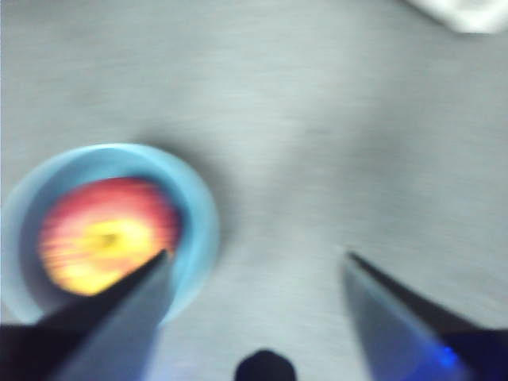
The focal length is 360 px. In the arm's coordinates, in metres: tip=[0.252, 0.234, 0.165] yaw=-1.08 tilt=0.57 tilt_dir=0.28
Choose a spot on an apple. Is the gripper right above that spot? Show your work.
Apple: at (108, 235)
Spot straight below the gripper: (232, 256)
Gap right in the picture ≈ -0.079 m
Gap up in the picture ≈ 0.012 m
Picture right, in the arm's axes = (cos(yaw), sin(yaw)) = (cos(-1.08), sin(-1.08)) = (0.471, -0.882)
Picture up, in the arm's axes = (-sin(yaw), cos(yaw)) = (0.882, 0.471)
Move = gap right × picture right + gap up × picture up = -0.079 × (0.471, -0.882) + 0.012 × (0.882, 0.471) = (-0.027, 0.075) m
New position = tip + move = (0.252, 0.234) + (-0.027, 0.075) = (0.225, 0.309) m
Distance to move = √((-0.027)² + 0.075²) = 0.080 m
Lined up (within 0.02 m)? 0.080 ≥ 0.02, so no
